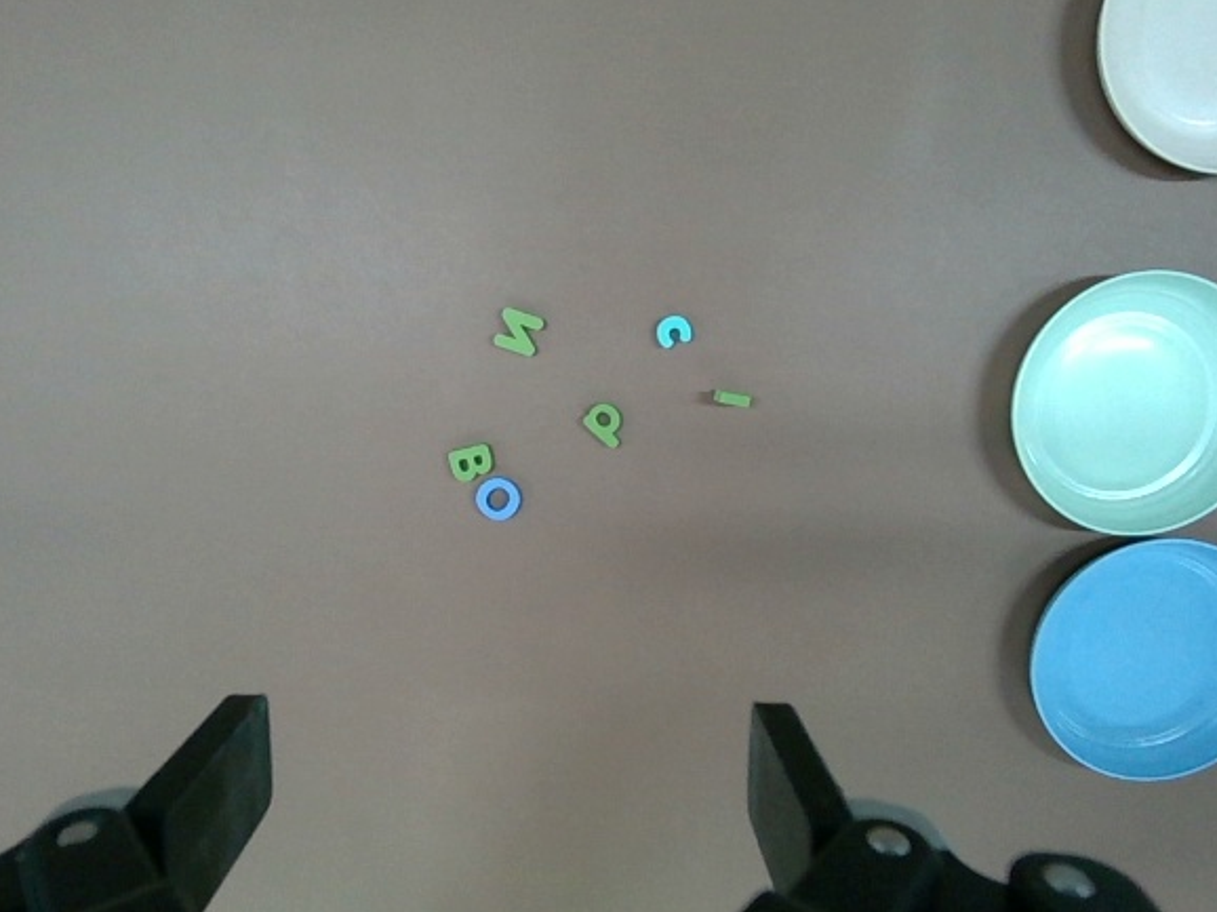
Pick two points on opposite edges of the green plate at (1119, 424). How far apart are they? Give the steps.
Actual size ≈ 19.5 cm
Opposite edges: (1121, 276), (1121, 533)
Apparent size = 533 - 276 = 257 px
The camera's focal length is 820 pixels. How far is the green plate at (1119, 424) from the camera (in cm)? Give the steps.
Distance from the camera = focal length × actual size / apparent size = 820 × 19.5 / 257 = 62.2 cm
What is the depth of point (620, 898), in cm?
67.9
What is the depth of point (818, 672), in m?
0.655
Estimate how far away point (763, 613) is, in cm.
64.8
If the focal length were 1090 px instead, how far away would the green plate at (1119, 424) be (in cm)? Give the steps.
Distance from the camera = focal length × actual size / apparent size = 1090 × 19.5 / 257 = 82.7 cm
